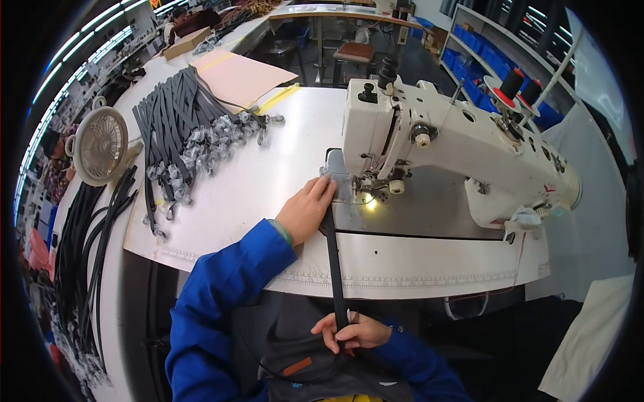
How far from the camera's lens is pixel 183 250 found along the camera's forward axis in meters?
0.327

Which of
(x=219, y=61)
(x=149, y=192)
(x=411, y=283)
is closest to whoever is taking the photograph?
(x=411, y=283)

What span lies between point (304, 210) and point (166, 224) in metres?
0.330

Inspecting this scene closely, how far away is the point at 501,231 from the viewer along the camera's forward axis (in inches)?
14.40

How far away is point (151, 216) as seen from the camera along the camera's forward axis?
335mm

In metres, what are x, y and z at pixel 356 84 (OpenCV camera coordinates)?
(0.029, -0.140, 0.197)

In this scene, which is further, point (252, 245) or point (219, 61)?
point (219, 61)

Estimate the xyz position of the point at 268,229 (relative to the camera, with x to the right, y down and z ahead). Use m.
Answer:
(-0.093, 0.030, 0.299)

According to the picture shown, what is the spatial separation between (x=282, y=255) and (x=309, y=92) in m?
0.440

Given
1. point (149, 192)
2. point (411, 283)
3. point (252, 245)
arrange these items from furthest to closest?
point (149, 192)
point (411, 283)
point (252, 245)

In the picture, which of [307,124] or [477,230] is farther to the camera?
[307,124]

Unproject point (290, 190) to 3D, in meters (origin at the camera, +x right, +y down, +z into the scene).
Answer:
(-0.076, -0.039, 0.396)

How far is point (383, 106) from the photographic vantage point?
0.600 feet

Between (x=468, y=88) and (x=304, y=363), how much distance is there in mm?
2441

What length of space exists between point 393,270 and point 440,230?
5.20 inches

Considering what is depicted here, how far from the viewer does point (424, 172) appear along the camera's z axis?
1.328 ft

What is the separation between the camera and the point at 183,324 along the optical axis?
19.0cm

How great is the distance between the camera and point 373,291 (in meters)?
0.321

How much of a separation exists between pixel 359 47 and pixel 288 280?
154.7cm

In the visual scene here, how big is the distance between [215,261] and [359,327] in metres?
0.231

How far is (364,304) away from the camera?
17.41 inches

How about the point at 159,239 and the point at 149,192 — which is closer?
the point at 159,239

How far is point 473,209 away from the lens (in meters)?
0.374
